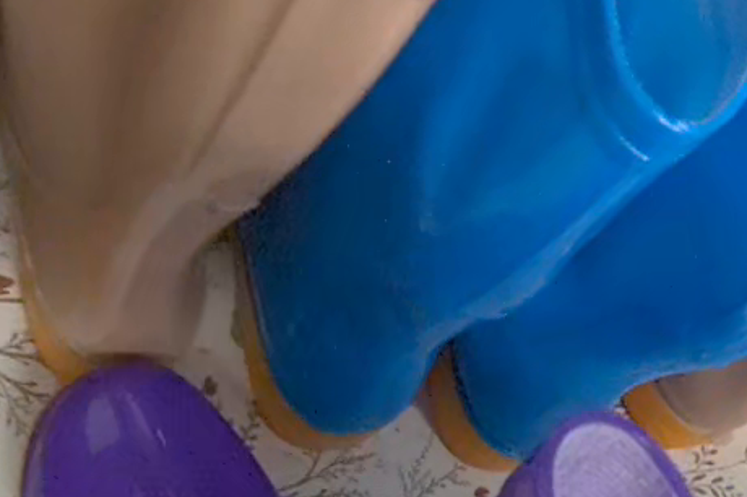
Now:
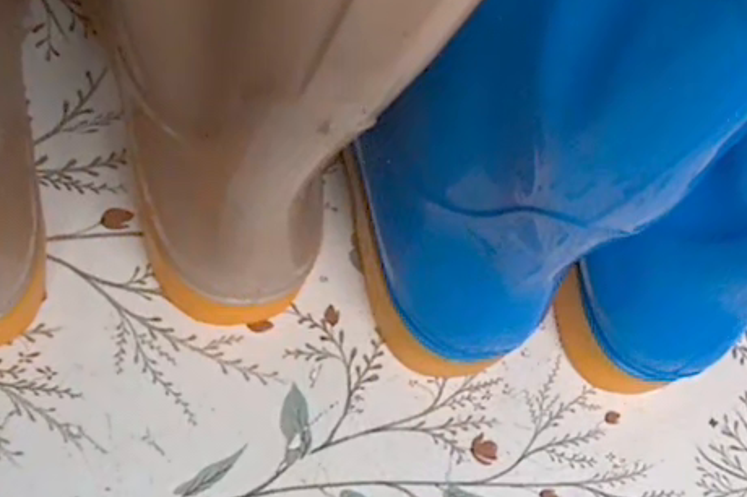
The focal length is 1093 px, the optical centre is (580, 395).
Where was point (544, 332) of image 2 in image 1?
[415, 409]
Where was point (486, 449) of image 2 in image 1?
out of view
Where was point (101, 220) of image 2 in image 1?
out of view
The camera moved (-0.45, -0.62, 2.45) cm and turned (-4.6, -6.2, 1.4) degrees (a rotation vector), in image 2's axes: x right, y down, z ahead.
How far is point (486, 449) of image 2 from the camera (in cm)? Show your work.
Same point in image 1: out of view, so can't triangulate
Estimated depth ~ 42.8 cm
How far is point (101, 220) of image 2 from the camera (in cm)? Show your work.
Same point in image 1: out of view, so can't triangulate
Estimated depth ~ 39.9 cm
